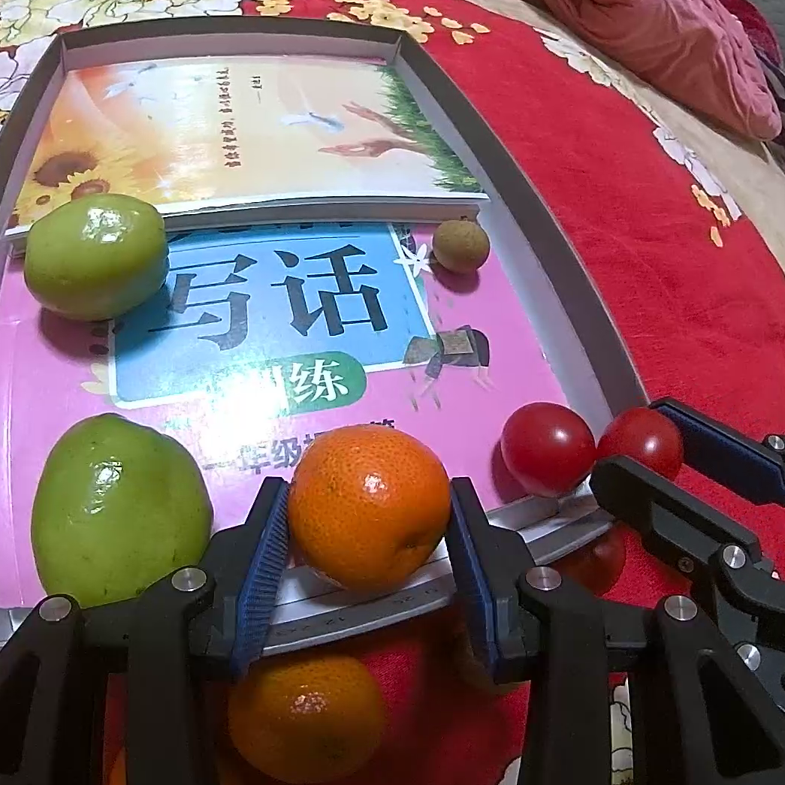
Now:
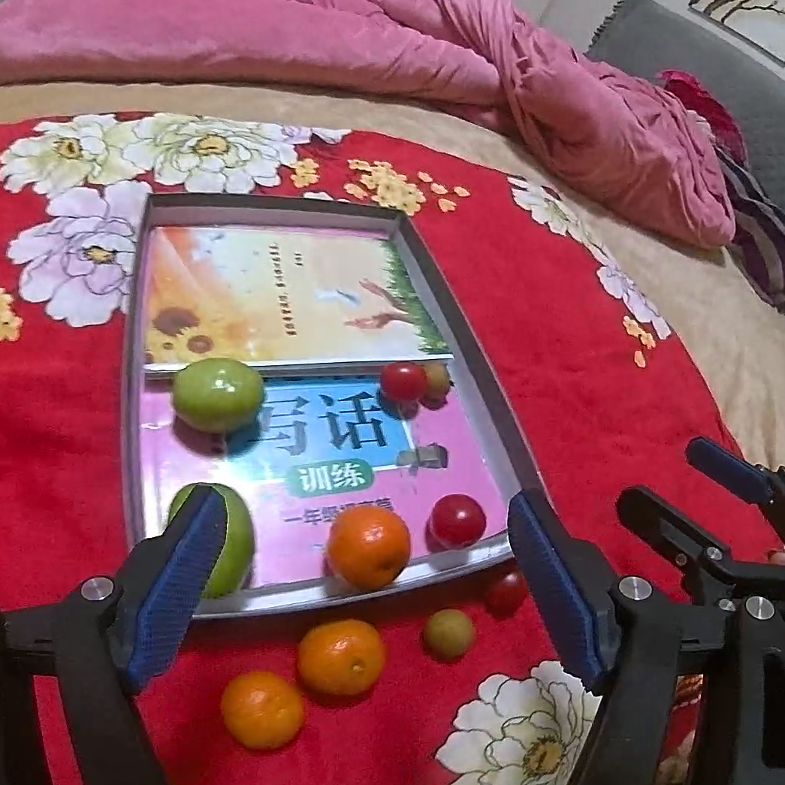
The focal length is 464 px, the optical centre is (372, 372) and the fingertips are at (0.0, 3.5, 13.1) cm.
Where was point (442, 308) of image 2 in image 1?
[468, 140]
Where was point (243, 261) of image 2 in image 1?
[177, 88]
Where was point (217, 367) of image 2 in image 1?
[90, 206]
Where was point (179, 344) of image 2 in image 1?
[60, 195]
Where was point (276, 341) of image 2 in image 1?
[207, 175]
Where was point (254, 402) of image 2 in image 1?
[148, 256]
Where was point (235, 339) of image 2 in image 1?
[144, 178]
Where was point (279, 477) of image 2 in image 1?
[200, 388]
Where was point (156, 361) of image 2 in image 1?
[22, 222]
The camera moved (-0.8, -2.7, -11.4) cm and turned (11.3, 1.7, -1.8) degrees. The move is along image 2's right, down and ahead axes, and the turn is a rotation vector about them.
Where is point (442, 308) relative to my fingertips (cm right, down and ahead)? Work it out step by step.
Match in image 1: (468, 140)
Lens distortion: too large to triangulate
Depth by eye ≈ 35.5 cm
Right of the camera ≈ 5.5 cm
Down from the camera ≈ -5.0 cm
Offset = (right, down, depth) - fingertips = (5.5, -5.0, 35.5) - (0.0, 3.5, 13.1) = (5.5, -8.5, 22.4) cm
If I closed now, would that point be between the fingertips? no
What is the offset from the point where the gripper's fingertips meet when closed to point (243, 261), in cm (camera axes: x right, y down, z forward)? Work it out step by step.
Match in image 1: (177, 88)
Lens distortion: too large to triangulate
Depth by eye ≈ 33.0 cm
Right of the camera ≈ -9.6 cm
Down from the camera ≈ -8.3 cm
Offset = (right, down, depth) - fingertips = (-9.6, -8.3, 33.0) - (0.0, 3.5, 13.1) = (-9.6, -11.8, 19.9) cm
If I closed now, would that point be between the fingertips? no
